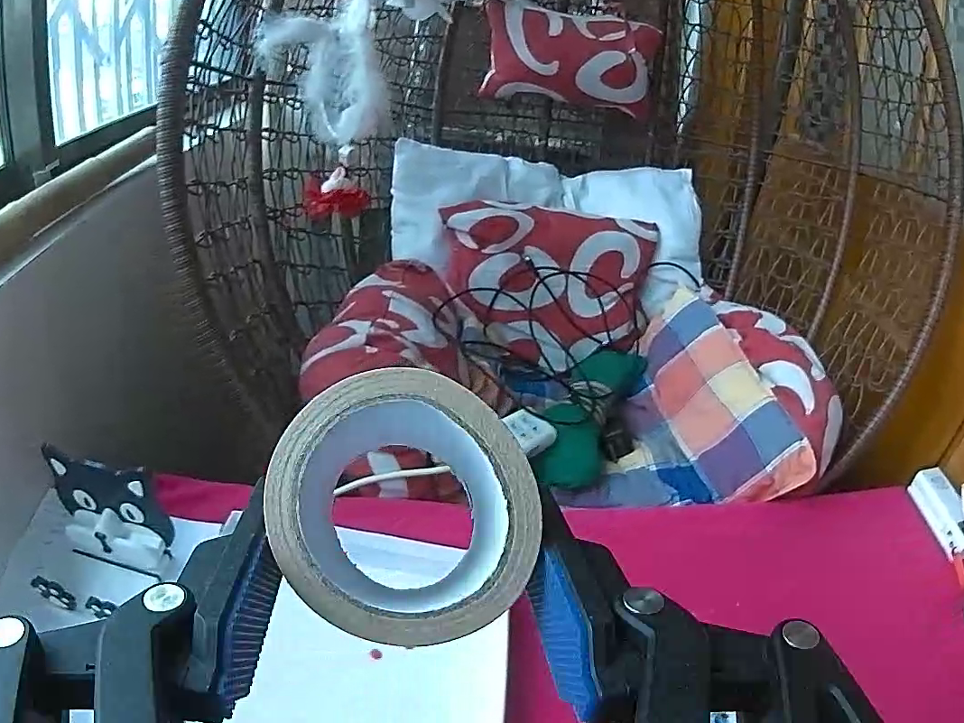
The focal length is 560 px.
> On the horizontal interval spanning the centers of the brown tape roll at <309, 549> and the wicker hanging chair at <588, 134>, which end, left or right, is the wicker hanging chair at <588, 134> at? Answer in JSON.
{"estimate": "right"}
> If the photo were cut vertically halfway between the brown tape roll at <309, 549> and the wicker hanging chair at <588, 134>, would the brown tape roll at <309, 549> be on the left or right piece? Answer in JSON.
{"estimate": "left"}
> For someone standing in front of the camera and facing it, is the cat-shaped holder at <106, 504> to their left or right? Answer in JSON.
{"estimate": "right"}
